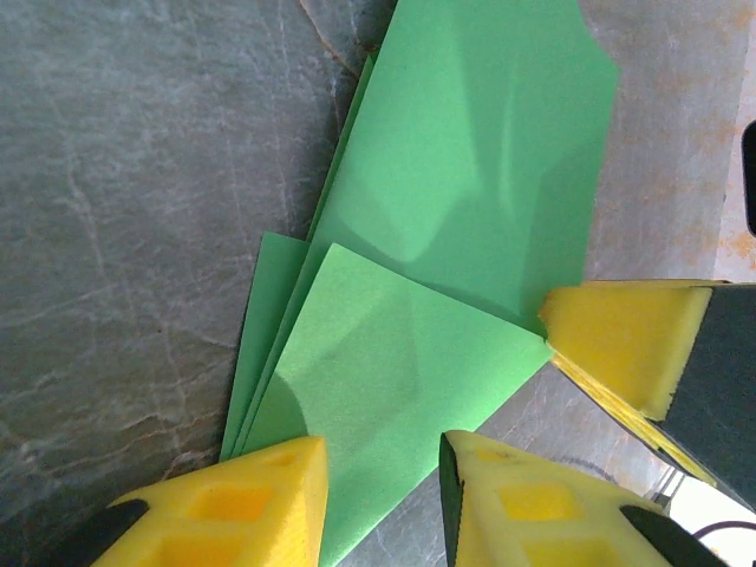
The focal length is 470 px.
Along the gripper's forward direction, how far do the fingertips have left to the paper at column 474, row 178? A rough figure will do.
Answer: 0.05 m.
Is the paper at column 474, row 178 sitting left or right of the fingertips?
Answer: Right.
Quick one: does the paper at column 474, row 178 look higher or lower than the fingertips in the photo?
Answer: Higher.
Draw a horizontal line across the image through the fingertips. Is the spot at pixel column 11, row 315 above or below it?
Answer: Above.
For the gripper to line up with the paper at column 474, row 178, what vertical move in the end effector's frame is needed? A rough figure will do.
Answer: Up by 0.05 m.
